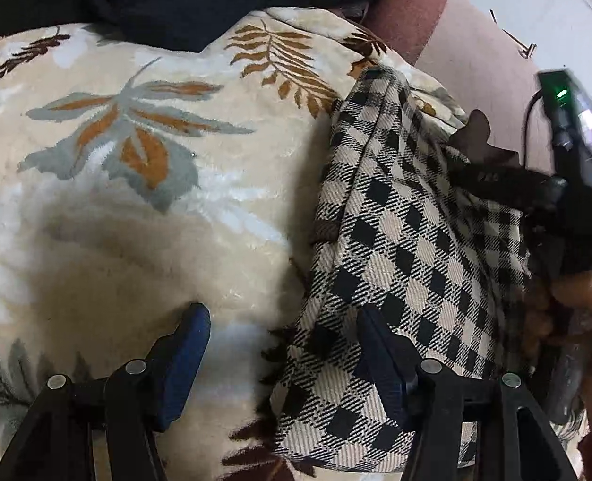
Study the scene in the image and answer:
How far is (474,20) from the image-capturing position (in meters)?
0.324

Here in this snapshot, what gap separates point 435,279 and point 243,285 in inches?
4.13

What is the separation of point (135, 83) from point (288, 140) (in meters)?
0.127

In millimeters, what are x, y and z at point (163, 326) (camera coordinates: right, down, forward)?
(-55, 36, 109)

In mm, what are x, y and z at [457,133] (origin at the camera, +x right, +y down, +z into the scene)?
(181, -118, 275)

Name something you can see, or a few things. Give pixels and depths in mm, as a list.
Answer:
- leaf-patterned blanket (98,224): 116 mm
- black-and-cream checked garment (405,247): 150 mm

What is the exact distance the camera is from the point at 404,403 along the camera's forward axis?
69 mm

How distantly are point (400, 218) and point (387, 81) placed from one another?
11.3cm

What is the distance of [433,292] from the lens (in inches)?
5.79

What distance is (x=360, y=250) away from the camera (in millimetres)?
141

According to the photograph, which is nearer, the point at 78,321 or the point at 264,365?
the point at 78,321

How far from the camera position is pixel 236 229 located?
5.99 inches

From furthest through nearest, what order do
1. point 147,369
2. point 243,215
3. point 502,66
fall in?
point 502,66 → point 243,215 → point 147,369

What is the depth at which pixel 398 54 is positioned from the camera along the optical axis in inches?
13.52

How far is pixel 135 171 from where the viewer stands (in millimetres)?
133

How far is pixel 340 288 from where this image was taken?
132 millimetres

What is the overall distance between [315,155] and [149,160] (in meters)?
0.119

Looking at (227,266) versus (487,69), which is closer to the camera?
(227,266)
